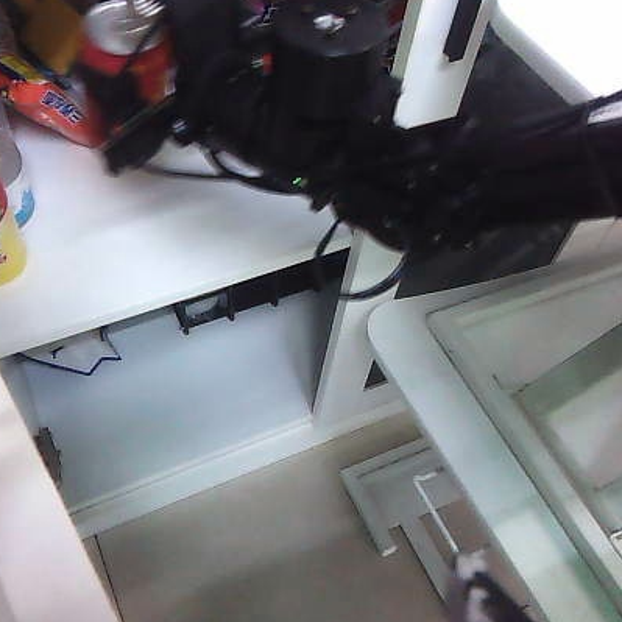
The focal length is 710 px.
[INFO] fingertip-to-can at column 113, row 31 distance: 0.416 m
